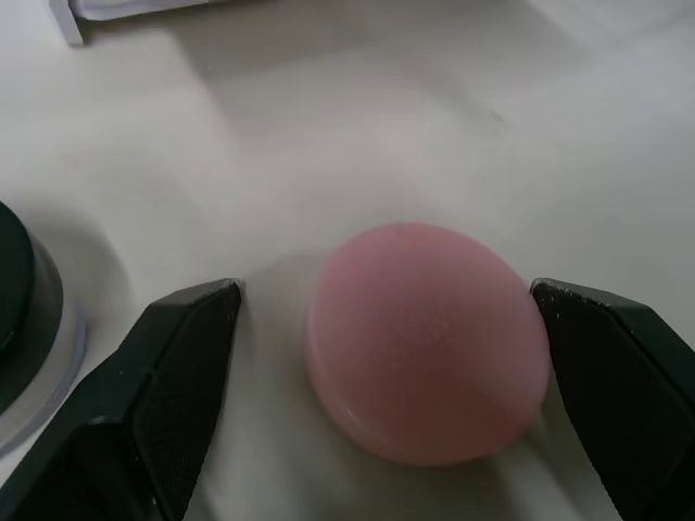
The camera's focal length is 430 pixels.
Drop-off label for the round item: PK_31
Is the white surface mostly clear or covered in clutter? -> The white surface is mostly clear.
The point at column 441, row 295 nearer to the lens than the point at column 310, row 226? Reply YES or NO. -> YES.
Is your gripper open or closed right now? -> My gripper is open.
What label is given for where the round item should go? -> PK_31
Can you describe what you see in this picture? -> A smooth, round pink object sits on a white surface between two dark gripper fingers, with part of a round dark-topped object at the left edge and a bit of a pale object at the top.
